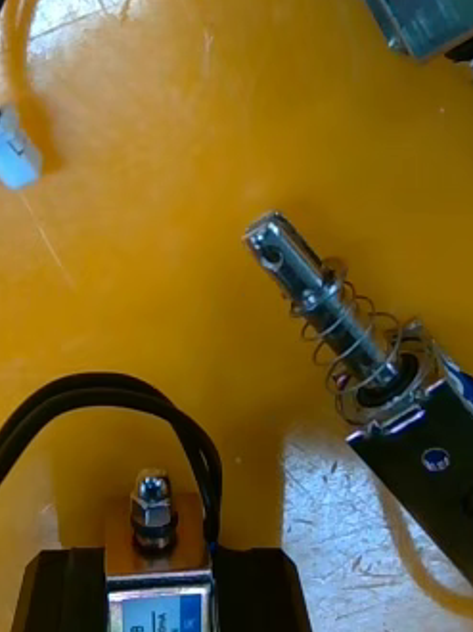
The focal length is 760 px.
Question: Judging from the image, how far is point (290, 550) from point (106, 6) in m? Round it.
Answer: 0.08 metres.

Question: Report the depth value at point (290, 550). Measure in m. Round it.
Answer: 0.11 metres.

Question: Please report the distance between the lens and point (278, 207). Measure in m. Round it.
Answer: 0.09 metres.

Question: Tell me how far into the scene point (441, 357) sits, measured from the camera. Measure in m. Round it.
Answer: 0.09 metres.

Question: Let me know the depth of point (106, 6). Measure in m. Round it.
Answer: 0.08 metres.

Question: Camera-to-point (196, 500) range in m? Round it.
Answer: 0.11 metres.

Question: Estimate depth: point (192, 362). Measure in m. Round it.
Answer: 0.10 metres.

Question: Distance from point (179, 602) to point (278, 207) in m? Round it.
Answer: 0.05 metres.

